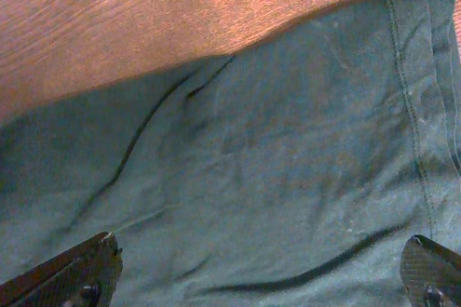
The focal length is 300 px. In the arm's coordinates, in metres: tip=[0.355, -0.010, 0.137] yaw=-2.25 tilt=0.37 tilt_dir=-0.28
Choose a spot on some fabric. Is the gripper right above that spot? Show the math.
Fabric: pixel (264, 163)
Spot straight below the gripper: (289, 166)
Offset right in the picture ≈ -0.020 m
Offset up in the picture ≈ 0.002 m
Picture right, in the arm's axes = (cos(yaw), sin(yaw)) = (cos(-2.25), sin(-2.25)) = (-0.628, -0.778)
Picture up, in the arm's axes = (-sin(yaw), cos(yaw)) = (0.778, -0.628)
Move = offset right × picture right + offset up × picture up = -0.020 × (-0.628, -0.778) + 0.002 × (0.778, -0.628) = (0.014, 0.014) m
Goal = tip + move = (0.355, -0.010) + (0.014, 0.014) = (0.369, 0.004) m
Distance to move = √(0.014² + 0.014²) = 0.01980 m
Lined up (within 0.02 m)? 0.01980 < 0.02, so yes
